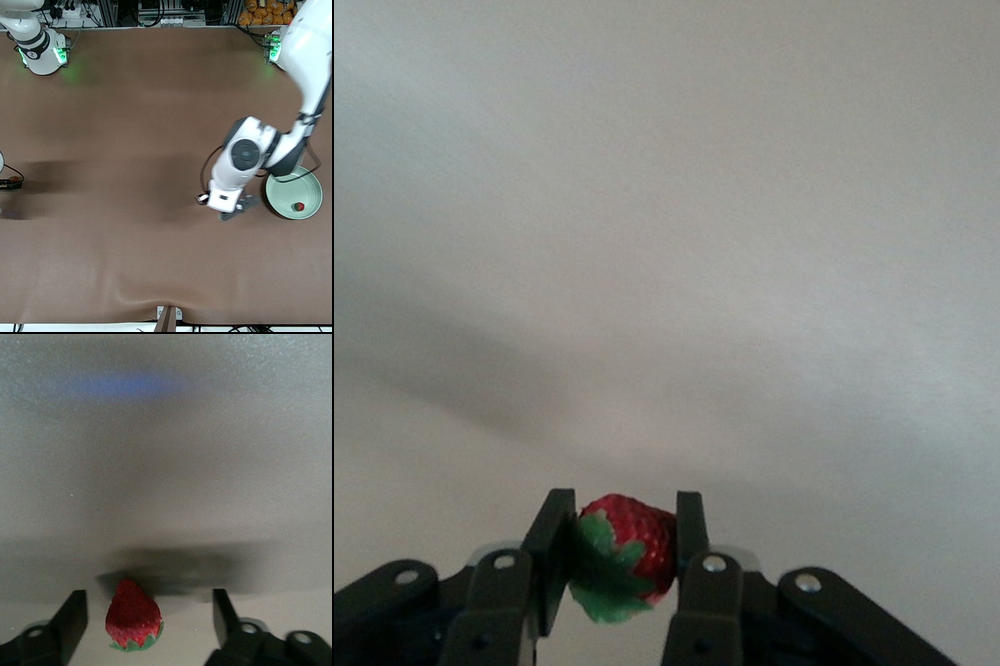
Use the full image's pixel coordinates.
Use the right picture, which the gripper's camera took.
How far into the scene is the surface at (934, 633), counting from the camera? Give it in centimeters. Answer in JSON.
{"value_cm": 28.3}
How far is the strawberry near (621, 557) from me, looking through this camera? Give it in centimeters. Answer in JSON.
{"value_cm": 13.5}
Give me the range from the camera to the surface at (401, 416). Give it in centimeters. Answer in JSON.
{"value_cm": 23.8}
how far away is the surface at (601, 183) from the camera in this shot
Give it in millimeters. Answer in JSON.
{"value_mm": 230}
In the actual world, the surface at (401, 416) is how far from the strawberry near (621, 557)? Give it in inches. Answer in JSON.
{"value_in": 5.9}
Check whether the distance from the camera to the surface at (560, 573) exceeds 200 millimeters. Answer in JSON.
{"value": false}
